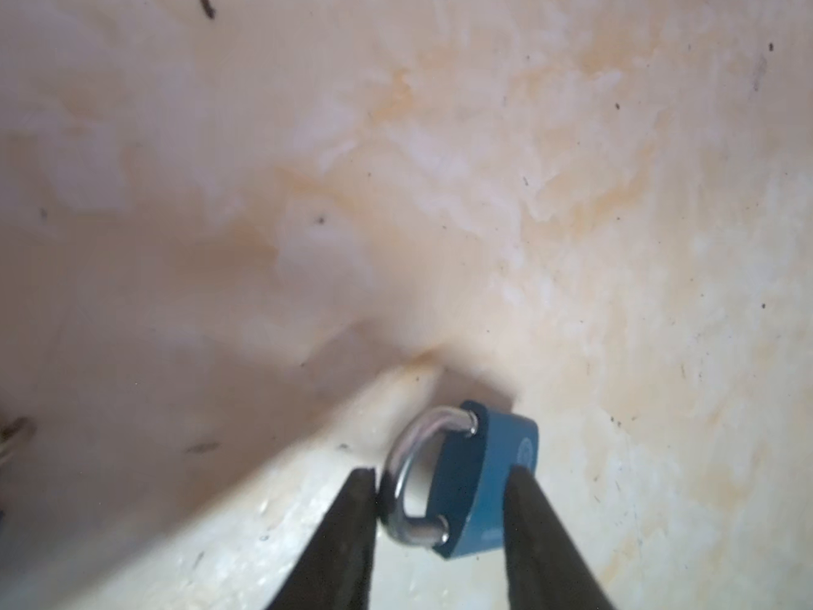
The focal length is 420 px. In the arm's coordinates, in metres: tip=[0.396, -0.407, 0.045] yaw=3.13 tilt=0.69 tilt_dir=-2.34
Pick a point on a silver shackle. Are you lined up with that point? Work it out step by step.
Silver shackle: pixel (417, 531)
Where the gripper would land, going straight down: (415, 476)
Offset right in the image: about 0.000 m
Offset up in the image: about -0.012 m
Image right, in the arm's axes = (cos(yaw), sin(yaw)) = (cos(3.13), sin(3.13)) = (-1.000, 0.012)
Image up, in the arm's axes = (-sin(yaw), cos(yaw)) = (-0.012, -1.000)
Move = offset right * image right + offset up * image up = 0.000 * (-1.000, 0.012) + (-0.012) * (-0.012, -1.000) = (0.000, 0.012) m
New position = tip + move = (0.396, -0.407) + (0.000, 0.012) = (0.396, -0.395) m
Distance to move = sqrt(0.000^2 + 0.012^2) = 0.012 m
Lined up (within 0.02 m)? 0.012 < 0.02, so yes
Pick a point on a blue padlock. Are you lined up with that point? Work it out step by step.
Blue padlock: pixel (491, 441)
Where the gripper would land, going straight down: (415, 476)
Offset right in the image: about 0.024 m
Offset up in the image: about 0.003 m
Image right, in the arm's axes = (cos(yaw), sin(yaw)) = (cos(3.13), sin(3.13)) = (-1.000, 0.012)
Image up, in the arm's axes = (-sin(yaw), cos(yaw)) = (-0.012, -1.000)
Move = offset right * image right + offset up * image up = 0.024 * (-1.000, 0.012) + 0.003 * (-0.012, -1.000) = (-0.024, -0.003) m
New position = tip + move = (0.396, -0.407) + (-0.024, -0.003) = (0.372, -0.410) m
Distance to move = sqrt((-0.024)^2 + (-0.003)^2) = 0.024 m
Lined up (within 0.02 m)? 0.024 >= 0.02, so no
